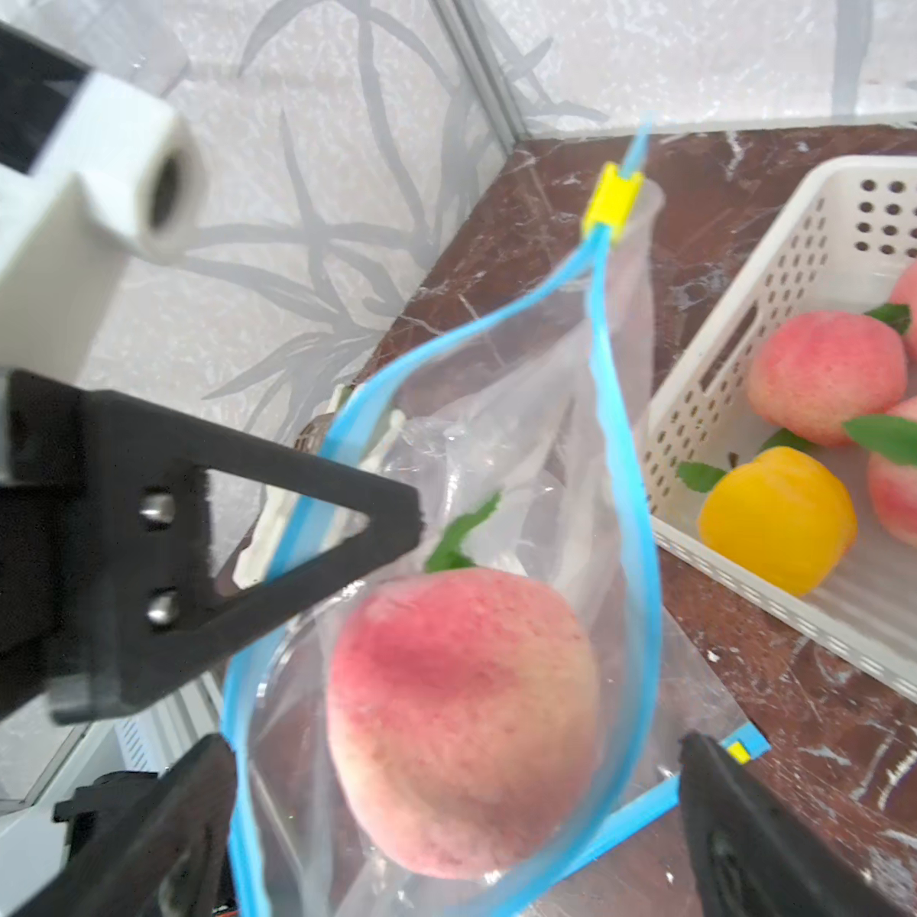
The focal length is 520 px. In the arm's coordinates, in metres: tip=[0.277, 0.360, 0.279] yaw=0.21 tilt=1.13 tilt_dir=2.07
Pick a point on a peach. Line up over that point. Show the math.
Peach: pixel (462, 713)
Where the gripper would land: (526, 770)
Gap right in the picture ~ -0.010 m
Gap up in the picture ~ 0.010 m
Picture right, in the arm's axes = (cos(yaw), sin(yaw)) = (cos(0.21), sin(0.21)) = (0.978, 0.208)
Picture up, in the arm's axes = (-sin(yaw), cos(yaw)) = (-0.208, 0.978)
Move = gap right * picture right + gap up * picture up = -0.010 * (0.978, 0.208) + 0.010 * (-0.208, 0.978) = (-0.012, 0.008) m
Target = tip + move = (0.277, 0.360) + (-0.012, 0.008) = (0.265, 0.368) m
Distance to move = sqrt((-0.012)**2 + 0.008**2) = 0.014 m
Lined up before moving (within 0.02 m)? 0.014 < 0.02, so yes
